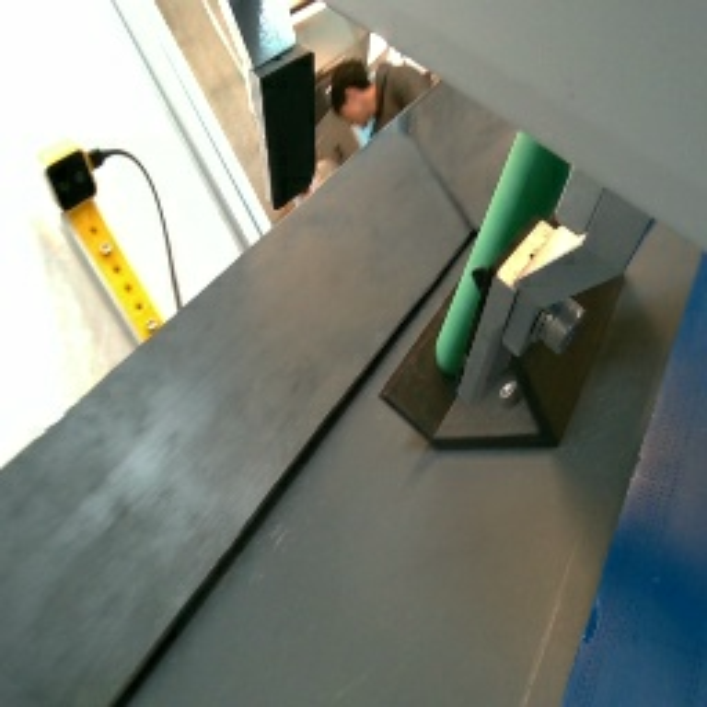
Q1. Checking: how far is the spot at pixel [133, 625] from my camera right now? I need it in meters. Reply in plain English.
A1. The estimated depth of the spot at pixel [133, 625] from the camera is 0.307m.

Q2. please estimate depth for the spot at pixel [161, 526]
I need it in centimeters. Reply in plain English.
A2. Along the camera's viewing axis, the spot at pixel [161, 526] is 34.4cm out.

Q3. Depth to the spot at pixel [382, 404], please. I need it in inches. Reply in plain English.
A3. The depth of the spot at pixel [382, 404] is 14.4in.

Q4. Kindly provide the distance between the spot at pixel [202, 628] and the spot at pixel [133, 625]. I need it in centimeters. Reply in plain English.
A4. The distance of the spot at pixel [202, 628] from the spot at pixel [133, 625] is about 5.4cm.

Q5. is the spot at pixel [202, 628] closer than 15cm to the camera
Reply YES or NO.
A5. NO

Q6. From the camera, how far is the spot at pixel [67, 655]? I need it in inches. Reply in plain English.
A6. From the lens, the spot at pixel [67, 655] is about 11.7in away.

